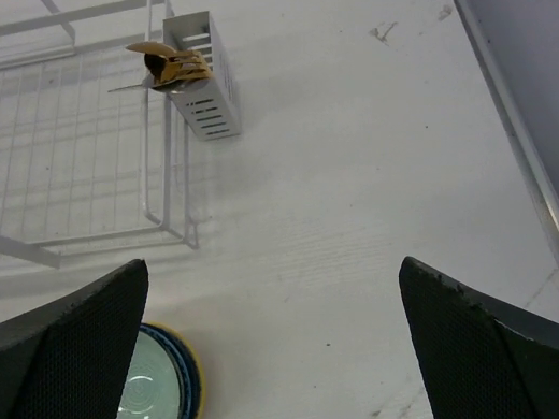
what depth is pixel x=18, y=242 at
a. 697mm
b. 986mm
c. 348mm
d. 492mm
c.
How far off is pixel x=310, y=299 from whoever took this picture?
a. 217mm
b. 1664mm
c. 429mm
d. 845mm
c.
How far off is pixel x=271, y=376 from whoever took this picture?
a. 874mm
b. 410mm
b.
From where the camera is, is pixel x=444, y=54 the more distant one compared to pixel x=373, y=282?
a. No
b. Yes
b.
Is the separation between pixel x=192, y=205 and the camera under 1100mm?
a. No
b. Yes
b.
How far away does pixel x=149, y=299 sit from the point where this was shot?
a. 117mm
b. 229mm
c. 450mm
c.
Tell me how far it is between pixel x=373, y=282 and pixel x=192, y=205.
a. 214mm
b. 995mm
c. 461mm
a.
